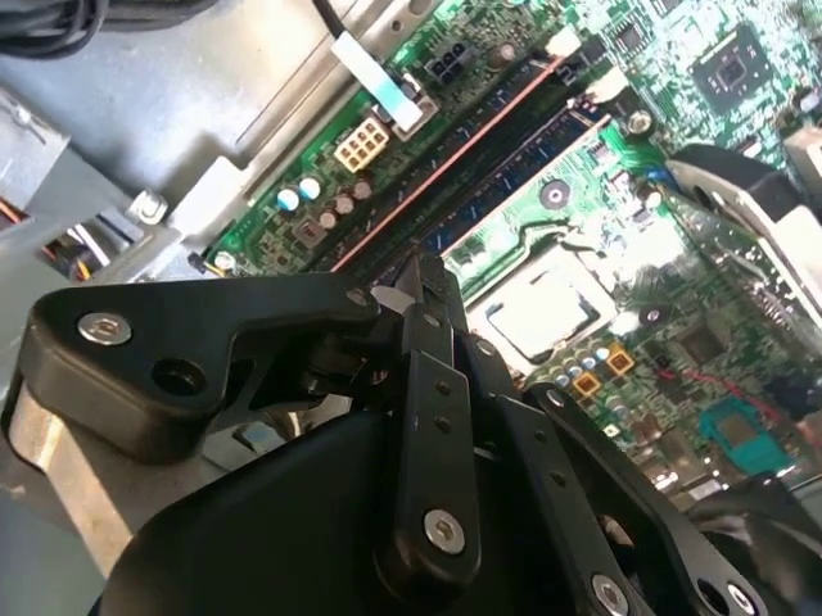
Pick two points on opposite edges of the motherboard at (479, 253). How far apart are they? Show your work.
True span ≈ 20.1 cm
Edge pixels: (206, 253), (771, 253)
Apparent span = 771 − 206 = 565 px
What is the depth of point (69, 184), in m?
0.188
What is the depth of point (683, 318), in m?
0.229
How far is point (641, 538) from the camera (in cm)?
8.9
